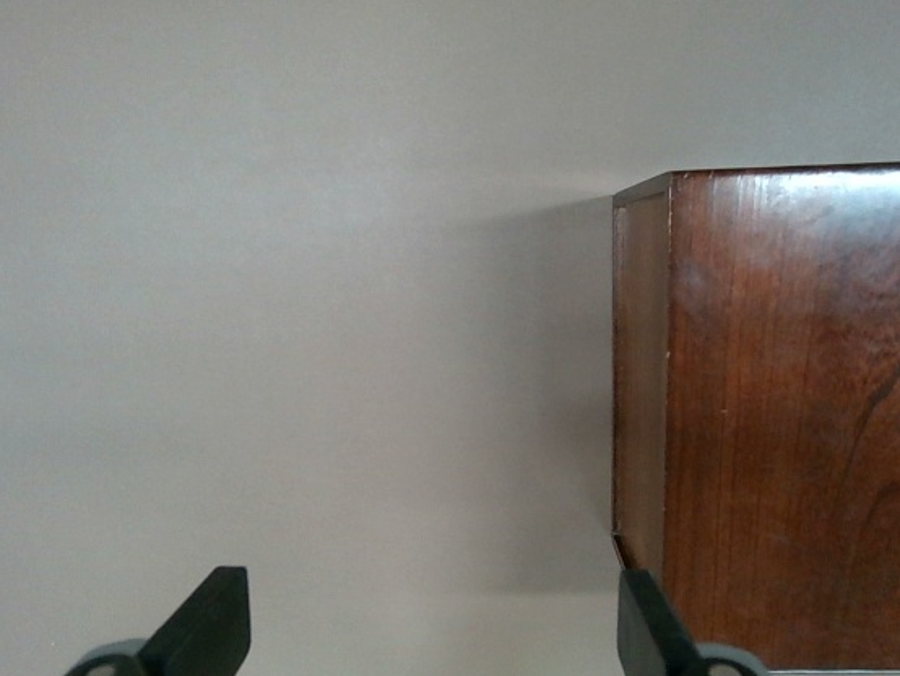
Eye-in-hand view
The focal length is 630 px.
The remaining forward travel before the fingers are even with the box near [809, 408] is 24.1 centimetres.
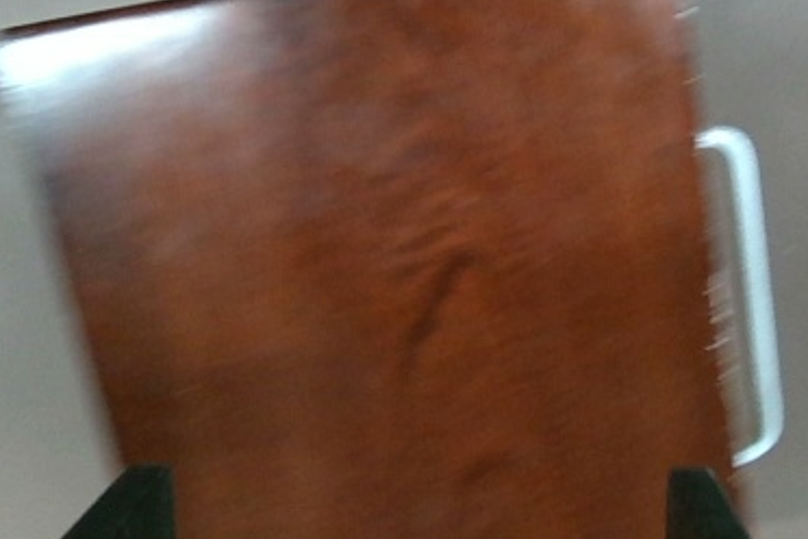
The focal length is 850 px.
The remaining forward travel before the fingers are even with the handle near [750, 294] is 39.5 centimetres.
